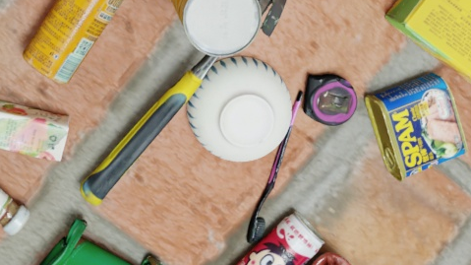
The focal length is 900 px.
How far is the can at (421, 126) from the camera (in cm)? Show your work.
Opposite edges: (401, 82), (431, 166)
Physical size ~ 10.1 cm
Size in pixels = sqrt((431 - 401)**2 + (166 - 82)**2) = 89 px
Depth = focal length * physical size / size in pixels = 900 * 10.1 / 89 = 102.1 cm
